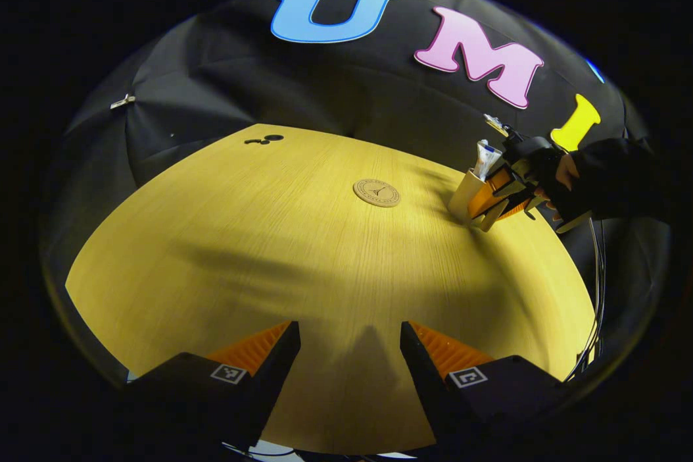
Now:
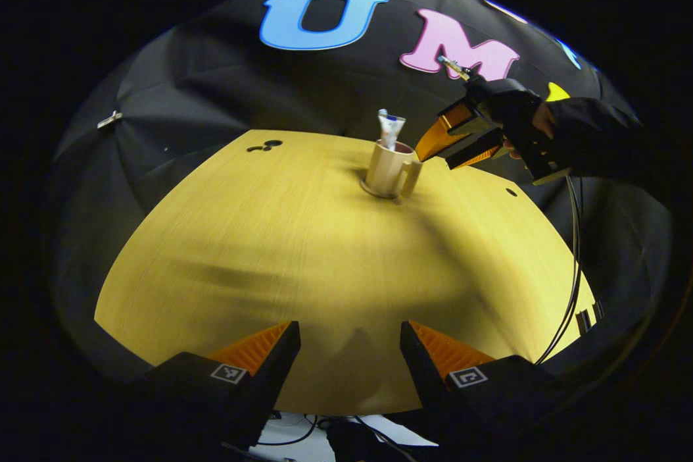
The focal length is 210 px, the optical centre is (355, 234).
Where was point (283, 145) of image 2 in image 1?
[283, 140]
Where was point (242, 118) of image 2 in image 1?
[250, 111]
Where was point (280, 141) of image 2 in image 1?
[281, 136]
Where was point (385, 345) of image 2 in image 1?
[325, 383]
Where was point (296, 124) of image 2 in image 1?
[302, 121]
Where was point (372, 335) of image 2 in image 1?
[311, 368]
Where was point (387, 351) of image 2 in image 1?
[326, 390]
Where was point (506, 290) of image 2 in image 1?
[507, 328]
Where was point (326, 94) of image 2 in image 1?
[335, 90]
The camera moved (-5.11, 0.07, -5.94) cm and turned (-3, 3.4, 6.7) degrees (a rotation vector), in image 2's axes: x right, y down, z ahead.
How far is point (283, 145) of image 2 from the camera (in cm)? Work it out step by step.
Same point in image 1: (283, 140)
Lens distortion: too large to triangulate
Depth ~ 52.8 cm
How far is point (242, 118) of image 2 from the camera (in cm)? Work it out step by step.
Same point in image 1: (250, 111)
Lens distortion: too large to triangulate
Depth ~ 52.7 cm
